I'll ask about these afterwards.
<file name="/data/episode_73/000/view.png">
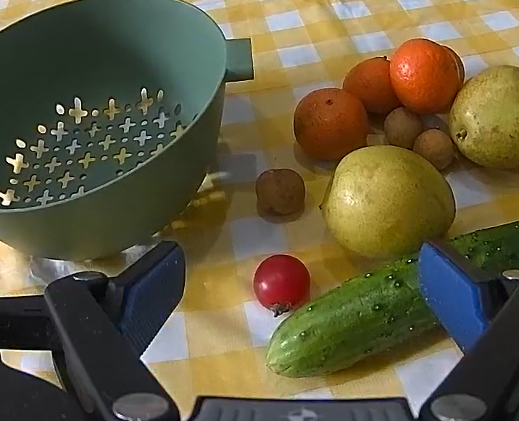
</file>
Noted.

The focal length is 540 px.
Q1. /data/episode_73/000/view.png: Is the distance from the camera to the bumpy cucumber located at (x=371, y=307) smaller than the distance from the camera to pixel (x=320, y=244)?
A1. yes

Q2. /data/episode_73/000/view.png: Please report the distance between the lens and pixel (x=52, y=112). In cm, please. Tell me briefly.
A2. Estimated at 38.3 cm.

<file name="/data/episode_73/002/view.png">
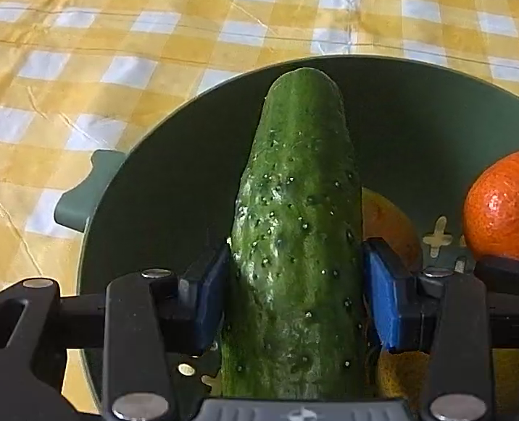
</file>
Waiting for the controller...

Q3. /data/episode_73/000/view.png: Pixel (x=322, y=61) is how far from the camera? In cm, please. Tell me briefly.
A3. 41.1 cm.

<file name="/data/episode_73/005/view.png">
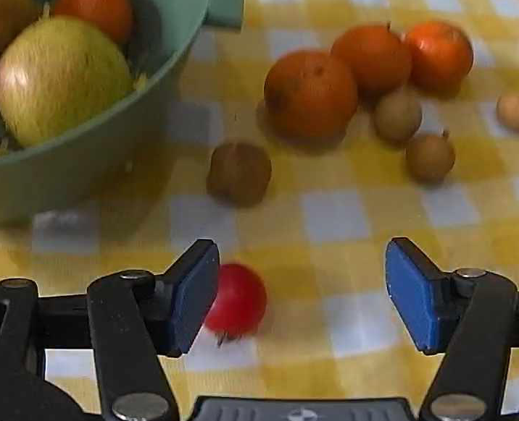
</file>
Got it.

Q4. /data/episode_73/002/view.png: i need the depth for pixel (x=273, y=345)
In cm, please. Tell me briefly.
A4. It's roughly 12.1 cm from the lens.

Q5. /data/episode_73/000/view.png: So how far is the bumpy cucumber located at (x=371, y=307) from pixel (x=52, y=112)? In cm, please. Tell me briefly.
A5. 27.9 cm or so.

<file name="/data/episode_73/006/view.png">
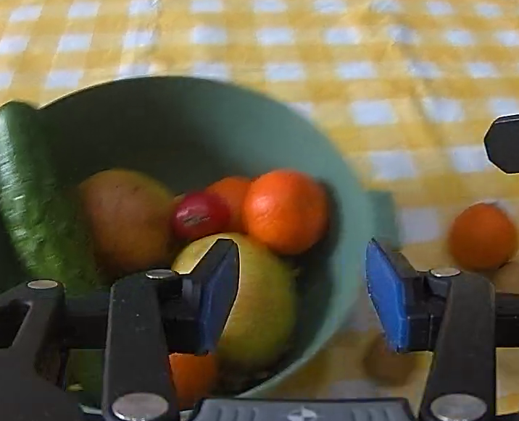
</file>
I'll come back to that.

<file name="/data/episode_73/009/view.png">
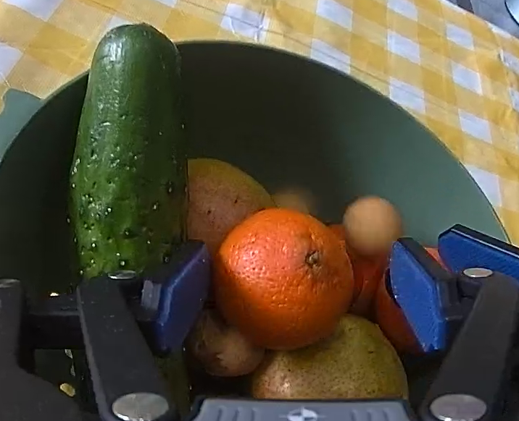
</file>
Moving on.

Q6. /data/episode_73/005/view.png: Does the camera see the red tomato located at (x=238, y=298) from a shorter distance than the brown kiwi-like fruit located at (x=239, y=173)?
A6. yes

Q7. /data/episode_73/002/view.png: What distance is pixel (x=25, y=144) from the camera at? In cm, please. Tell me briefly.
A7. Close to 29.5 cm.

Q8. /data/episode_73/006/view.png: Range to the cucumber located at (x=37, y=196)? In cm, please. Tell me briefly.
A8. The camera is 23.7 cm from the cucumber located at (x=37, y=196).

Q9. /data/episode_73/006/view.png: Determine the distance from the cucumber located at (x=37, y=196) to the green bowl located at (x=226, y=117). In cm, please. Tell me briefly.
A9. About 12.1 cm.

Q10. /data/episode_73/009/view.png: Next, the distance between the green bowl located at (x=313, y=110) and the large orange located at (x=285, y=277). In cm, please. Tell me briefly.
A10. About 10.2 cm, straight-line.

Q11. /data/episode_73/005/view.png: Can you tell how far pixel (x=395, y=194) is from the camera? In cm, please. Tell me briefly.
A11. Estimated at 26.8 cm.

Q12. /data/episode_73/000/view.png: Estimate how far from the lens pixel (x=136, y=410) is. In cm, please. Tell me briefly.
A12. Its depth is about 6.5 cm.

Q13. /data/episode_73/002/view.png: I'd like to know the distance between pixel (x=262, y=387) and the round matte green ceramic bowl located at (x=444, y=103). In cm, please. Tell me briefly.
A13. I'd say 15.5 cm.

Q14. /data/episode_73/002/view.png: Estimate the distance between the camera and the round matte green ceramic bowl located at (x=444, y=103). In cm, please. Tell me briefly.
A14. Somewhere near 22.0 cm.

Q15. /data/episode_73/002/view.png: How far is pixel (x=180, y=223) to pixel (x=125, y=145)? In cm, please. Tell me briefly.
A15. 10.6 cm or so.

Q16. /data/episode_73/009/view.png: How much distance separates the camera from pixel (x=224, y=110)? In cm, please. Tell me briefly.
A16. The camera is 21.8 cm from pixel (x=224, y=110).

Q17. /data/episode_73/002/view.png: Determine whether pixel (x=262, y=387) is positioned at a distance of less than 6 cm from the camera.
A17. no

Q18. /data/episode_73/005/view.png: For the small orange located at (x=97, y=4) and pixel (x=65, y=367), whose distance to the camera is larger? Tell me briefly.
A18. The farther one is the small orange located at (x=97, y=4).

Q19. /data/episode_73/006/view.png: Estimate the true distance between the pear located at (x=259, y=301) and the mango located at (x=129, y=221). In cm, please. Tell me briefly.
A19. It's about 7.9 cm.

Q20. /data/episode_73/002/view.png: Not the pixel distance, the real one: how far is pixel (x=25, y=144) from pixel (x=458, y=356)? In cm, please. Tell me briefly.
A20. I get 28.1 cm.

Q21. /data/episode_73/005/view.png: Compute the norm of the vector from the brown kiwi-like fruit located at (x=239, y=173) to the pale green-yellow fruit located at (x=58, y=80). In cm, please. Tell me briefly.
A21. Somewhere around 8.8 cm.

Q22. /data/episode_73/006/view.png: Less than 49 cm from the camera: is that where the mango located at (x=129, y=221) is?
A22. yes

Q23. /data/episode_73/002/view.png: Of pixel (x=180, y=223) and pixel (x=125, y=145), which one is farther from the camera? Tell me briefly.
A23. Looks like pixel (x=125, y=145).

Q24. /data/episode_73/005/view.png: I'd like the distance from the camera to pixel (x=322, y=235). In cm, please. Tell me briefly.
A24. 25.2 cm.

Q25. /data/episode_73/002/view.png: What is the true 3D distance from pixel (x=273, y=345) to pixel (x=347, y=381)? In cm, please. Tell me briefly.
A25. That's roughly 1.9 cm.

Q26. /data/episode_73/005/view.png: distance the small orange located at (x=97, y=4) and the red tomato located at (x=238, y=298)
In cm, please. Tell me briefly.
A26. That's roughly 15.8 cm.

